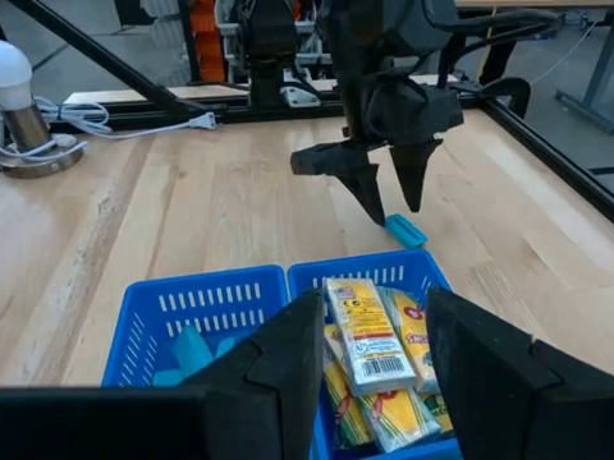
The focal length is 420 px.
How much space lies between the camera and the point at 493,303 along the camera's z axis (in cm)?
35.3

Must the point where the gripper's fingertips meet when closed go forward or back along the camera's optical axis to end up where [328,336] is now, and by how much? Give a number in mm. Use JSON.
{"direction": "forward", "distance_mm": 180}

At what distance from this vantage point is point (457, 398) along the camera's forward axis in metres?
0.08

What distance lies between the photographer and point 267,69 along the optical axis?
0.64 meters

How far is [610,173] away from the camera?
2.15 meters

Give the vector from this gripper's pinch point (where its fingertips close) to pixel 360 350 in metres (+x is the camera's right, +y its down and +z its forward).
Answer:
(0.016, 0.057, 0.150)

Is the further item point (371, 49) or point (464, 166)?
point (464, 166)

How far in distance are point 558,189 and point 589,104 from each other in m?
3.00

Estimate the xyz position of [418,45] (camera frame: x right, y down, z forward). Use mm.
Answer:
(84, -138, 303)

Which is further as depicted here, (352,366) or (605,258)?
(605,258)

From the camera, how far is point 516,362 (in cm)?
6.3

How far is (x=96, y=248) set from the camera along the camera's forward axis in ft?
1.44

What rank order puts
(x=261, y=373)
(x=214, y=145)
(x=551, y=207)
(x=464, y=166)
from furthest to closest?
(x=214, y=145) > (x=464, y=166) > (x=551, y=207) > (x=261, y=373)

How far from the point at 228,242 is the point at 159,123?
1.080 ft

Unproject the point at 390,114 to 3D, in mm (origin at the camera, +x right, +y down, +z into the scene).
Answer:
(72, -100, 351)

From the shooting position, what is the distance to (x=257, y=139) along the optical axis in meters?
0.64

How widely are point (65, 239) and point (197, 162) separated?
0.20 meters

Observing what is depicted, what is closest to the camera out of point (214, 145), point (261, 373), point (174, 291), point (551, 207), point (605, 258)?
point (261, 373)

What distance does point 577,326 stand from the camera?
0.33 m

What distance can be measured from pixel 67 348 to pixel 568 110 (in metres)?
3.45

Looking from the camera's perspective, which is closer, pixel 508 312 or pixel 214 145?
pixel 508 312

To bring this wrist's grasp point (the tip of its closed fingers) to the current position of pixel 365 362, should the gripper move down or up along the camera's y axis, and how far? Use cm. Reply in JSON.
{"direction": "down", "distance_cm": 6.2}

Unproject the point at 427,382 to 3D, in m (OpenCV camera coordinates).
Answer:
(0.074, 0.093, 0.246)

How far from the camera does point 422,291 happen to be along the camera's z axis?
0.33 m

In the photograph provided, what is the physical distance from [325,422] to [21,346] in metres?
0.25

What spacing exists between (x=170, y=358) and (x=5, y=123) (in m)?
0.43

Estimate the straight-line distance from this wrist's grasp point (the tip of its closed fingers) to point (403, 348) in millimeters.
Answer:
176
